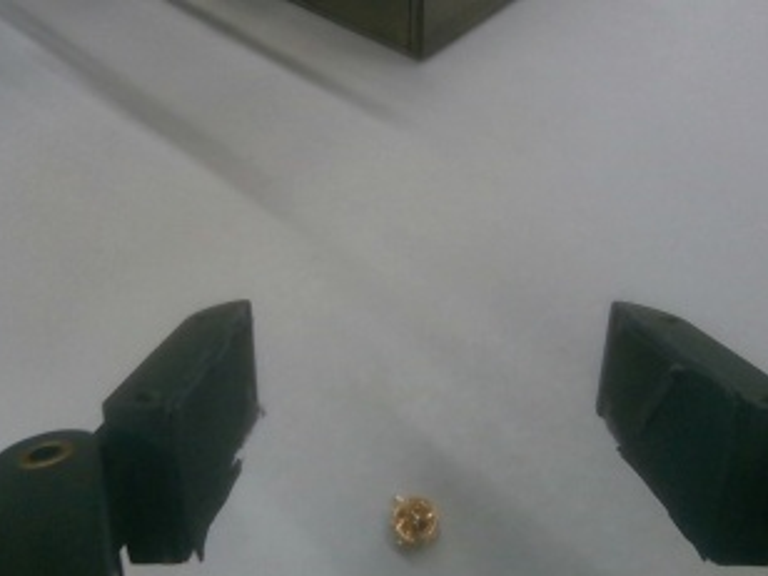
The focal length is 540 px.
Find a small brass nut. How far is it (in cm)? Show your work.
Pixel: (415, 522)
Endpoints: (413, 497), (413, 549)
Size in pixels = 549 − 497 = 52 px
Physical size ≈ 1.3 cm
Distance = focal length × physical size / size in pixels = 540 × 1.3 / 52 = 13.5 cm
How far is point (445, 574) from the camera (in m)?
0.135
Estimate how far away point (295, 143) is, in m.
0.230
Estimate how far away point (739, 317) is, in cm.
17.4
